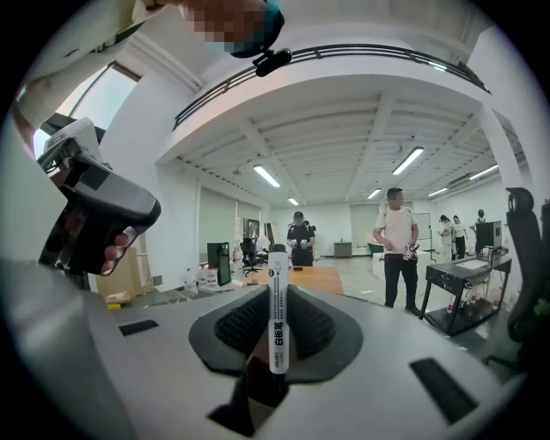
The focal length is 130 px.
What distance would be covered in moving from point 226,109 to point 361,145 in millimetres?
2463

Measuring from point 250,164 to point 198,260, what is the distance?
286.9cm

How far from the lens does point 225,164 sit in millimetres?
2681

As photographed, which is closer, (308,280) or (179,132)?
(308,280)

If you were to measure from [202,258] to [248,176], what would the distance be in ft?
8.683

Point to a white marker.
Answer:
[278, 319]

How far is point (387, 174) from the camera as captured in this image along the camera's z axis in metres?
3.084

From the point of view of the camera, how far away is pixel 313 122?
170.4 cm

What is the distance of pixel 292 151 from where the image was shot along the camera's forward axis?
2421 mm

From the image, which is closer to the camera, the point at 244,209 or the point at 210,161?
the point at 210,161

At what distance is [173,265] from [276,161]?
3335 millimetres

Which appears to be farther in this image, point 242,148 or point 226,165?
point 226,165

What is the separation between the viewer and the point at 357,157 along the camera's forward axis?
2.535 metres

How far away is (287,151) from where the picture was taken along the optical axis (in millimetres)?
2415

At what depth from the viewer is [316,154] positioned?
249.9 centimetres

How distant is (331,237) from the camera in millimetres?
5289

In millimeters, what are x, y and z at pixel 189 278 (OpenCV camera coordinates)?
(-2180, 1447, 2702)

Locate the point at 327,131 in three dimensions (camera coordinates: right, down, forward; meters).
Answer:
(0.851, -1.514, 1.861)
